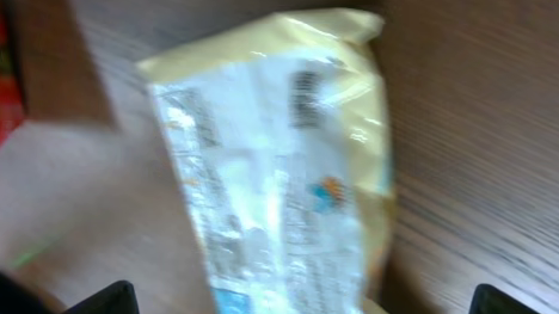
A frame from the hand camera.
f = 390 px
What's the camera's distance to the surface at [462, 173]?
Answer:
17.3 cm
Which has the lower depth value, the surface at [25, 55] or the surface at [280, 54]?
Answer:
The surface at [280, 54]
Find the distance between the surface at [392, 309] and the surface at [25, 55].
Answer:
29.9 cm
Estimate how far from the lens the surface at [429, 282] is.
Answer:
20.3 cm
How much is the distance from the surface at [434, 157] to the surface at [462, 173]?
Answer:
1.5 cm
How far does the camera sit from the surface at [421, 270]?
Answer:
20.3 cm
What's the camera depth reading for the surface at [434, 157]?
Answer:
17.6 cm
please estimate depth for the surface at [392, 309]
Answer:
22.2 cm
